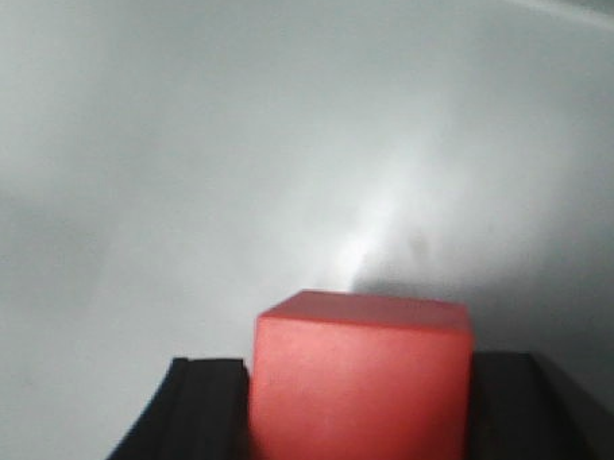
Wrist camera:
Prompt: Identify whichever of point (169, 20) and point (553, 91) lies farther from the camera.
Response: point (169, 20)

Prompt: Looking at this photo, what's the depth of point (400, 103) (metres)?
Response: 0.184 m

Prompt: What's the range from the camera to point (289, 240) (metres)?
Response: 0.192 m

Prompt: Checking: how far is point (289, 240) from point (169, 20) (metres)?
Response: 0.078 m

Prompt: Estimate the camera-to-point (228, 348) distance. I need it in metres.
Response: 0.194 m

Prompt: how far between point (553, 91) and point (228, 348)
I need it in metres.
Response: 0.113 m

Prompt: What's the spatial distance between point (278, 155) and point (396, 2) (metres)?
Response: 0.054 m

